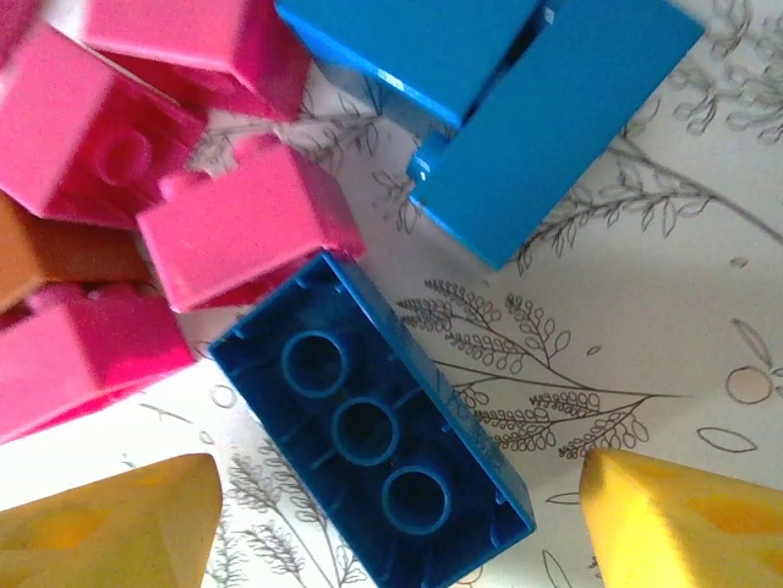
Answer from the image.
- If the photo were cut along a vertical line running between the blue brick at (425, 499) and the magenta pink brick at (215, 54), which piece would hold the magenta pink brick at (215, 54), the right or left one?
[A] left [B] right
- A
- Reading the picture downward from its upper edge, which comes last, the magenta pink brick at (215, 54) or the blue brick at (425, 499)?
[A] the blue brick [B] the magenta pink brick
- A
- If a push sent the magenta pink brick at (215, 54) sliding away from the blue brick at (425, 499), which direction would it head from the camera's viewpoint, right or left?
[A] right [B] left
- B
